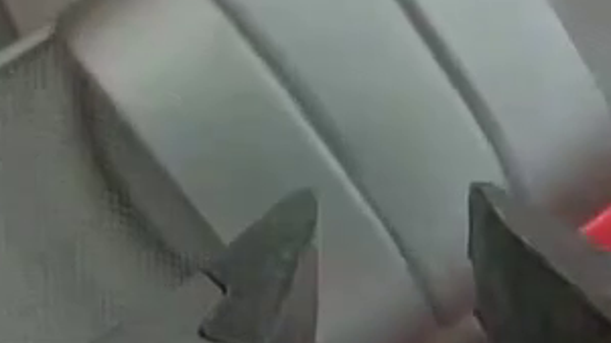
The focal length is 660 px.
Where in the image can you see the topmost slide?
(327, 118)

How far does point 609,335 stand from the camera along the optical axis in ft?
0.206

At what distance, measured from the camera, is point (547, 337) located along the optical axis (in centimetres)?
7.7

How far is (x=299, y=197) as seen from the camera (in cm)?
9.7

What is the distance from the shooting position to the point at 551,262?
0.075 metres
